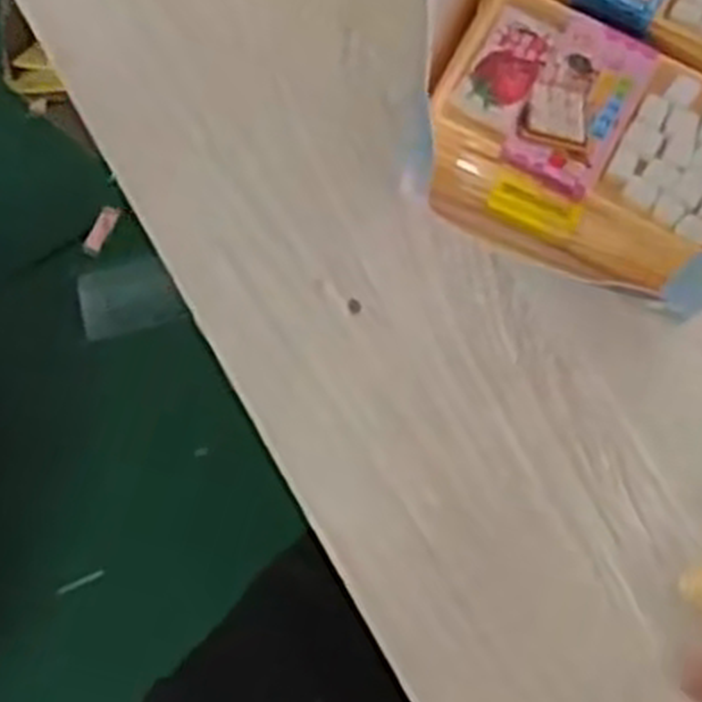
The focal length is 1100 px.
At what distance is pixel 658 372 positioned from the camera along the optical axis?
18.62 inches

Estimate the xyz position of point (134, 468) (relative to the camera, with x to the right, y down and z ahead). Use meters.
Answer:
(-0.221, 0.120, 1.185)

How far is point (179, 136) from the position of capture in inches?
20.09

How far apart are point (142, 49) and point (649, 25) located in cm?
23.5

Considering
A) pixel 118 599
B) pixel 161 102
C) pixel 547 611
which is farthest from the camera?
pixel 118 599

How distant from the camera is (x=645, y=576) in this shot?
1.501 ft

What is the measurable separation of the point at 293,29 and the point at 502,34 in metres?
0.12

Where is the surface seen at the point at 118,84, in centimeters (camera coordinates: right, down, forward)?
(-10.7, -12.3, 51.3)

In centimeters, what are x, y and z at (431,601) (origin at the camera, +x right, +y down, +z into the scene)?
(3.4, 10.4, 46.9)

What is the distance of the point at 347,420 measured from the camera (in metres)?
0.48

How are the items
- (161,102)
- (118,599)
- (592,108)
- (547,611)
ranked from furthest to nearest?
(118,599) > (161,102) > (547,611) > (592,108)

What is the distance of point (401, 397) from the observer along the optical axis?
48.1cm

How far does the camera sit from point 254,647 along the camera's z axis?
0.55 metres

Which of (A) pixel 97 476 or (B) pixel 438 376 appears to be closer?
(B) pixel 438 376

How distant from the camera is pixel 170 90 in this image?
51.2 centimetres

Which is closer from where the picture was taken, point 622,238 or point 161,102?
point 622,238

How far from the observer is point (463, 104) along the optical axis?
0.42 m

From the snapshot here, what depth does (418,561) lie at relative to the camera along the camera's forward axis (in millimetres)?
472

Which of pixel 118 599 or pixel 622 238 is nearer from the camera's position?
pixel 622 238

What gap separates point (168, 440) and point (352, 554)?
0.74 meters

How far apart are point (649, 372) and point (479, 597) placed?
0.12 m

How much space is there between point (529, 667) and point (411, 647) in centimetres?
4.9

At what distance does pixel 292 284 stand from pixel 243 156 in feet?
0.21
